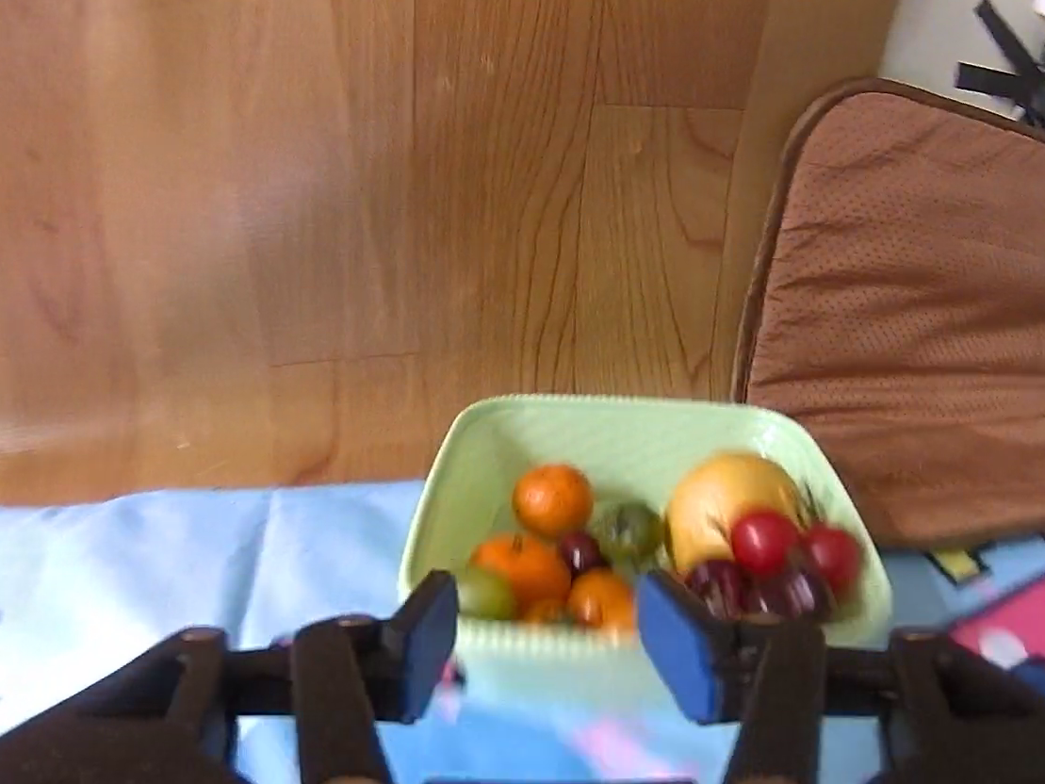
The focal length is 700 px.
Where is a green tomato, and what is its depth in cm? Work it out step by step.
Position in the image: (627, 534)
Edge pixels: (600, 548), (660, 518)
Size in the image = sqrt((660 - 600)^2 + (548 - 518)^2) = 67 px
Real size: about 2.7 cm
Distance from the camera = focal length * real size / size in the image = 700 * 2.7 / 67 = 28.2 cm
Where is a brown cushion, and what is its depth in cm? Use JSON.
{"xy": [941, 250], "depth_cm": 40.4}
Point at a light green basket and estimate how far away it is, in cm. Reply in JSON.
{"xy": [632, 445], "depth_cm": 35.4}
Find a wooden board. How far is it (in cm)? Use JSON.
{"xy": [223, 130], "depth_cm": 29.9}
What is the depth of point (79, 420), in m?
0.35
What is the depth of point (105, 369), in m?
0.35
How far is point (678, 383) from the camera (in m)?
0.44
